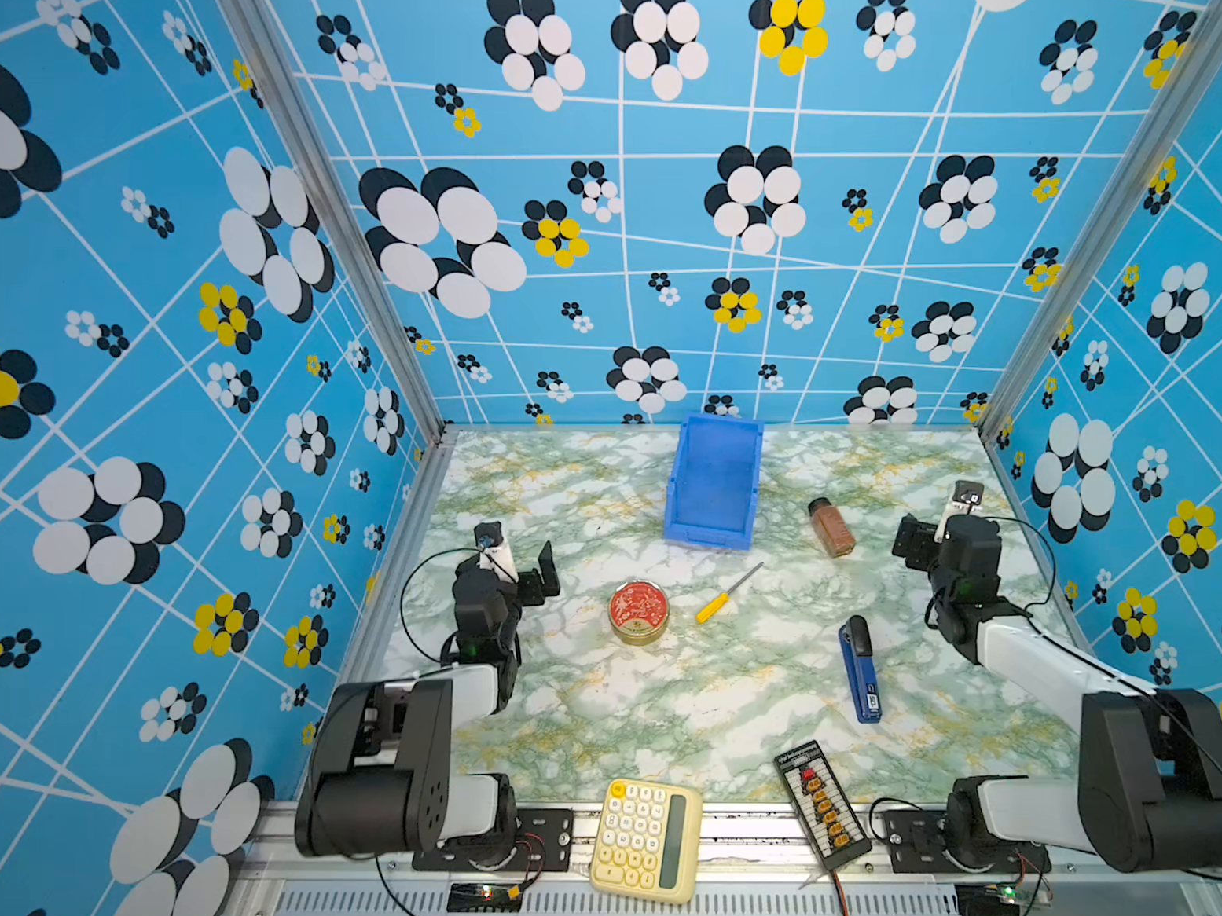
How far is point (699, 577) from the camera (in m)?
1.005
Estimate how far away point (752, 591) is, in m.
0.987
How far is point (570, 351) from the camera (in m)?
1.128
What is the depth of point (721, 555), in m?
1.027
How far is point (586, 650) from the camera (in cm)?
92.4
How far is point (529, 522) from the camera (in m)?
1.080
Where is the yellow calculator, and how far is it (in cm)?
(646, 844), 73.0 cm
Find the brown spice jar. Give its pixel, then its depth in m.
(829, 522), 1.029 m
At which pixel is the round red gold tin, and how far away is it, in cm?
(639, 610), 92.0 cm
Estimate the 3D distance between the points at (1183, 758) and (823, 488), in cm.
70.2
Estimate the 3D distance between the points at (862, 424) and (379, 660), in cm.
103.4
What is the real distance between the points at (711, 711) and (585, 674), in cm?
20.1
